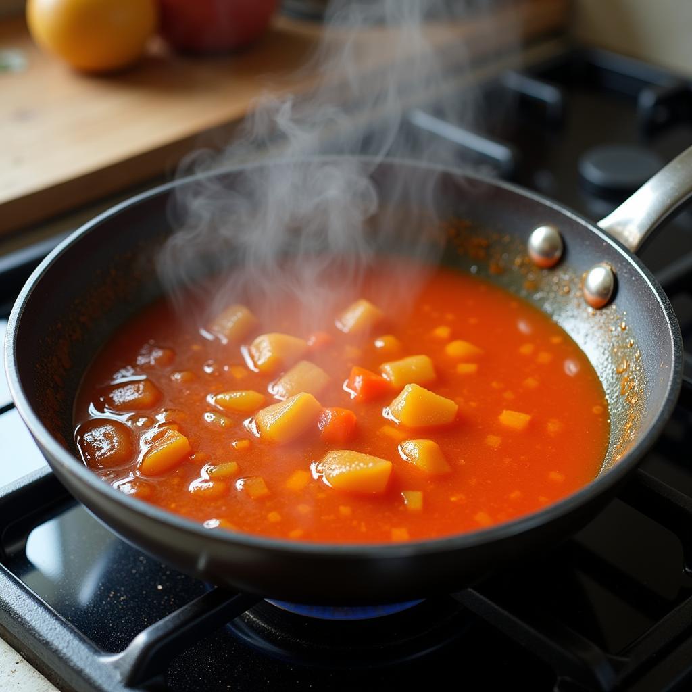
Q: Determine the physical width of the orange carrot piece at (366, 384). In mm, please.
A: roughly 14 millimeters
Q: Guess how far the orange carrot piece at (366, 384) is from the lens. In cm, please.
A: About 62.4 centimeters from the camera.
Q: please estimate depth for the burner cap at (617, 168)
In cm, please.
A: Maybe 81.2 centimeters.
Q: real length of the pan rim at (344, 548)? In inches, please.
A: close to 9.5 inches
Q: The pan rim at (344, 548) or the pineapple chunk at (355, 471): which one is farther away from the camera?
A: My answer is the pineapple chunk.
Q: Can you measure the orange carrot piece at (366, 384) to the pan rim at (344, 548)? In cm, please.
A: It's about 16.6 centimeters.
